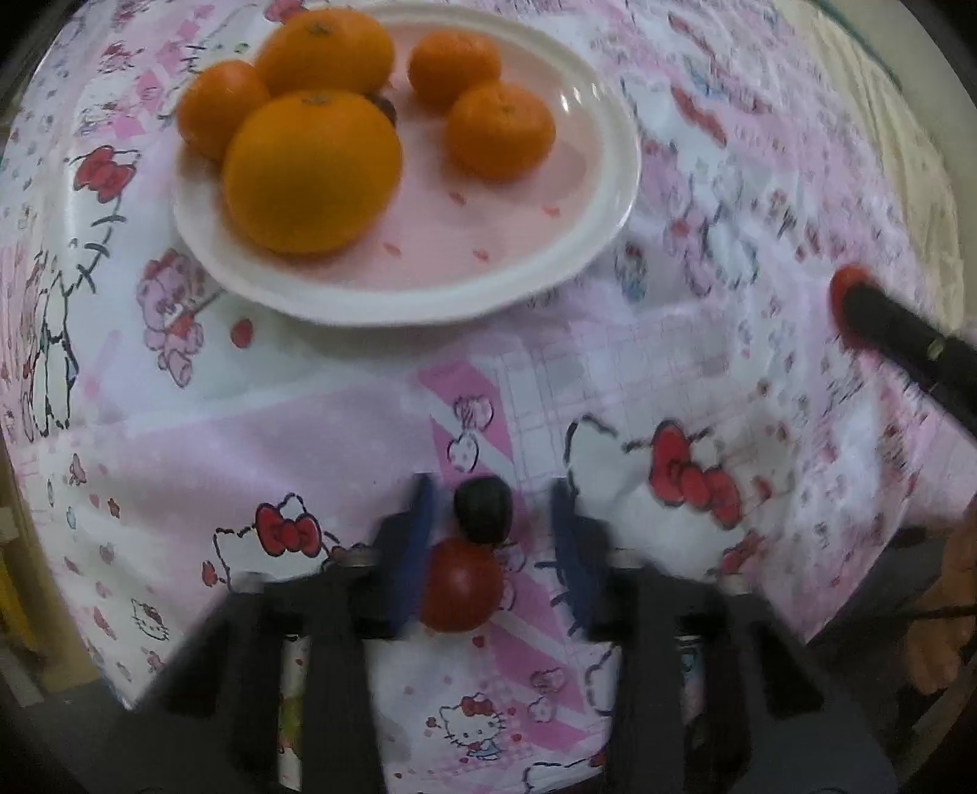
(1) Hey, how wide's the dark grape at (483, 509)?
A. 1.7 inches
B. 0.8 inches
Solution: B.
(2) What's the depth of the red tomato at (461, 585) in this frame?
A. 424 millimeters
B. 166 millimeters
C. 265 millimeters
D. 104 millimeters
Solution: D.
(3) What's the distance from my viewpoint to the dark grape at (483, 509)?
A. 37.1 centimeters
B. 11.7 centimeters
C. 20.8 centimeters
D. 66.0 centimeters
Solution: B.
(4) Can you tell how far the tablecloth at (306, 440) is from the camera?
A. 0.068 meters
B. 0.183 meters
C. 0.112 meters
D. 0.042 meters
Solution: C.
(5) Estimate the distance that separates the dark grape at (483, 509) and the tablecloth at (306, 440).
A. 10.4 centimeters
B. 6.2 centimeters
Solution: B.
